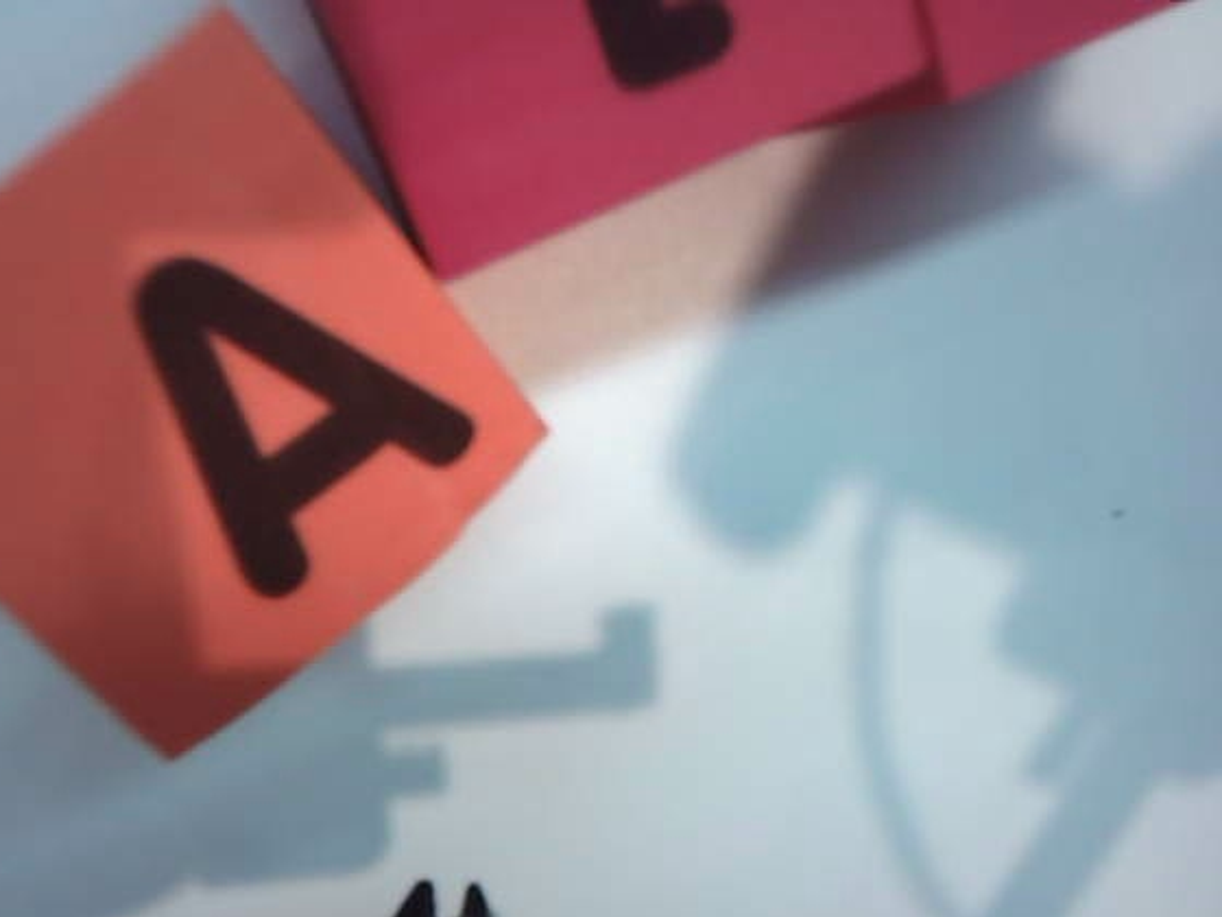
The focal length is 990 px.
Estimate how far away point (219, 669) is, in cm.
10.3
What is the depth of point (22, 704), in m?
0.15
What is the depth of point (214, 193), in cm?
9.0
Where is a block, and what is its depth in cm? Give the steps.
Location: (171, 391)
Opposite edges: (1, 188), (357, 622)
Span in pixels = sqrt((357 - 1)^2 + (622 - 188)^2) = 561 px
True span: about 5.1 cm
Depth = focal length * true span / span in pixels = 990 * 5.1 / 561 = 9.0 cm
